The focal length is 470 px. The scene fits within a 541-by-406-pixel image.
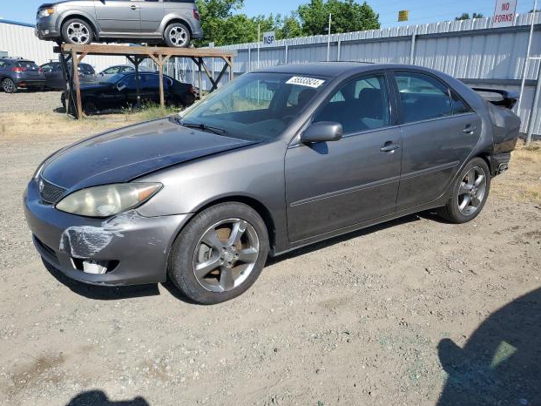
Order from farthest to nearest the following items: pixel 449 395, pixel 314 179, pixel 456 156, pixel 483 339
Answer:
pixel 456 156 > pixel 314 179 > pixel 483 339 > pixel 449 395

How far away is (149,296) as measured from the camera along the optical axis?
334 cm

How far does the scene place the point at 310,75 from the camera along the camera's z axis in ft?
12.8

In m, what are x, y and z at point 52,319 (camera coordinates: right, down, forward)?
(-1.43, 0.76, 3.04)

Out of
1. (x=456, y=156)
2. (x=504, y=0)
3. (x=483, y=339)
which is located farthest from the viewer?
(x=504, y=0)

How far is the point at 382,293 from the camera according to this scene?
348 centimetres

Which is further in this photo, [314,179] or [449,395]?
[314,179]

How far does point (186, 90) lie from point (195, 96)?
403 millimetres

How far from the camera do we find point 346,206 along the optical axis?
3.73m

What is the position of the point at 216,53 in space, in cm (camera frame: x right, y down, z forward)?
(-187, -518, 1615)

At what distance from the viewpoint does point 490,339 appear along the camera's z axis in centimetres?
293

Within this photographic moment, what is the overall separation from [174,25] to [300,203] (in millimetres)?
12450

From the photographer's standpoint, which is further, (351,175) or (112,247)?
(351,175)

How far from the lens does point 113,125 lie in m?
12.2

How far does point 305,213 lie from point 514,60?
8.76m

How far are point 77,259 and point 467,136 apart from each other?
3648 millimetres

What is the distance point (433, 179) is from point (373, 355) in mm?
2140

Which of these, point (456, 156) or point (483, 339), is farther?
point (456, 156)

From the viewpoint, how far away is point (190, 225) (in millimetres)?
2980

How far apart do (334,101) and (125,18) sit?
11.7 metres

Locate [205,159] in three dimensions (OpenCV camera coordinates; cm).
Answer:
(-43, -28, 305)

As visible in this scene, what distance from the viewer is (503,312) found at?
10.7 ft

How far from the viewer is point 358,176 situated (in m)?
3.70
